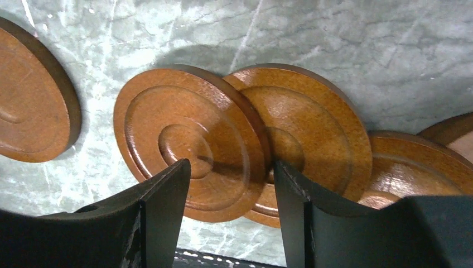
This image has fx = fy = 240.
Along the tool axis, the brown wooden coaster near (40,108) sits beyond the tool tip by 4 cm.
The off-center distance of the brown wooden coaster near (40,108) from the gripper centerline is 14 cm to the left.
